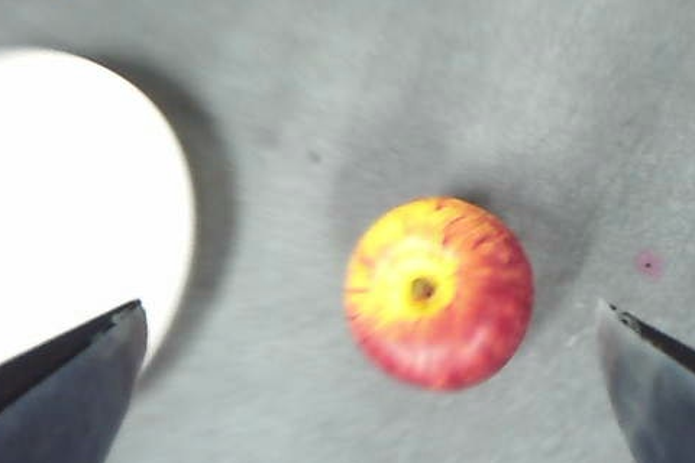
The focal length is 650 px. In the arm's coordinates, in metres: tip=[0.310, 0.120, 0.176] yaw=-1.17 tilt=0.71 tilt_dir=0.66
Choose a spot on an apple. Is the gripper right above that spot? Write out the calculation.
Apple: at (440, 292)
Where the gripper would land: (445, 351)
Error right in the image: about -0.001 m
Error up in the image: about 0.020 m
Image right, in the arm's axes = (cos(yaw), sin(yaw)) = (cos(-1.17), sin(-1.17)) = (0.390, -0.921)
Image up, in the arm's axes = (-sin(yaw), cos(yaw)) = (0.921, 0.390)
Move = error right * image right + error up * image up = -0.001 * (0.390, -0.921) + 0.020 * (0.921, 0.390) = (0.018, 0.009) m
New position = tip + move = (0.310, 0.120) + (0.018, 0.009) = (0.328, 0.129) m
Length of the move = sqrt(0.018^2 + 0.009^2) = 0.02012 m
Lined up (within 0.02 m)? 0.02012 >= 0.02, so no
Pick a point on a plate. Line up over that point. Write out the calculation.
Plate: at (35, 209)
Where the gripper would land: (445, 351)
Error right in the image: about -0.217 m
Error up in the image: about 0.077 m
Image right, in the arm's axes = (cos(yaw), sin(yaw)) = (cos(-1.17), sin(-1.17)) = (0.390, -0.921)
Image up, in the arm's axes = (-sin(yaw), cos(yaw)) = (0.921, 0.390)
Move = error right * image right + error up * image up = -0.217 * (0.390, -0.921) + 0.077 * (0.921, 0.390) = (-0.014, 0.230) m
New position = tip + move = (0.310, 0.120) + (-0.014, 0.230) = (0.296, 0.350) m
Length of the move = sqrt((-0.014)^2 + 0.230^2) = 0.230 m
Lined up to begin with (within 0.02 m)? 0.230 >= 0.02, so no
